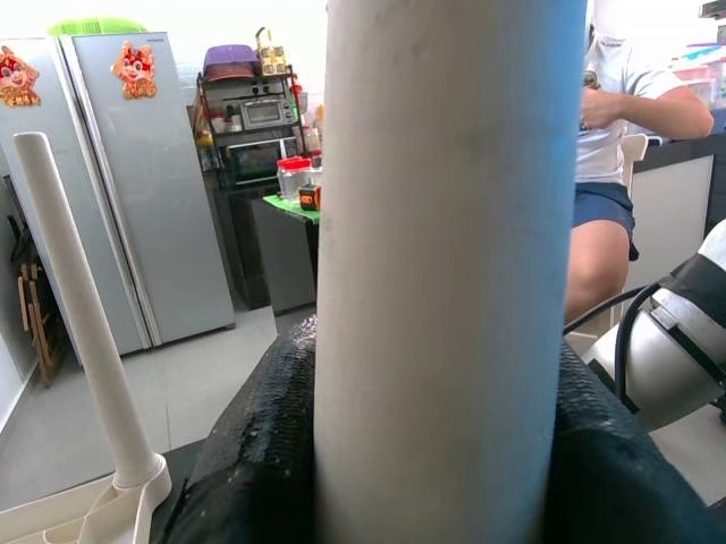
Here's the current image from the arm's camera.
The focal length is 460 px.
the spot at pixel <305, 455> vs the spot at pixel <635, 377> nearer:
the spot at pixel <305, 455>
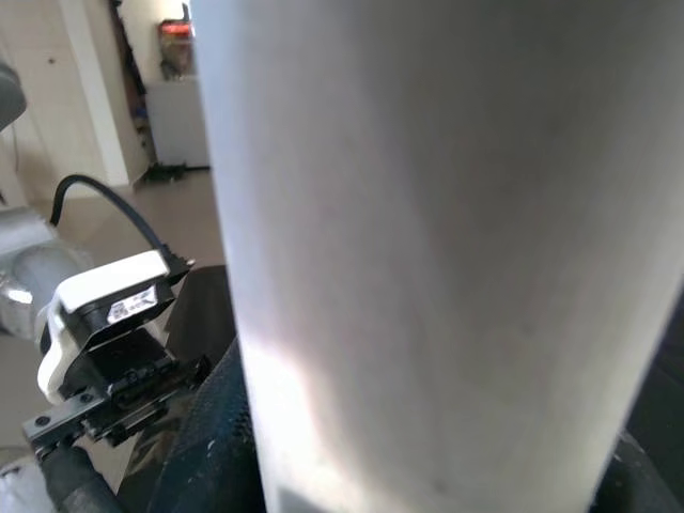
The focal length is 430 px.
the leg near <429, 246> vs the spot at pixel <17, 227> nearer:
the leg near <429, 246>
